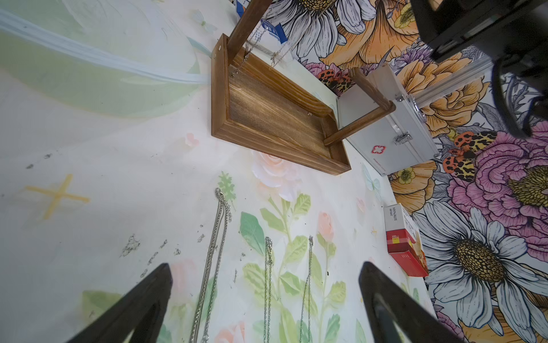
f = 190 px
Compared with the left side of the image, does the right side show more or less of the wooden rod near <379, 112>?
more
In the camera's view, which way, right or left, should the wooden rod near <379, 112> be pushed to move it away from the gripper?
right
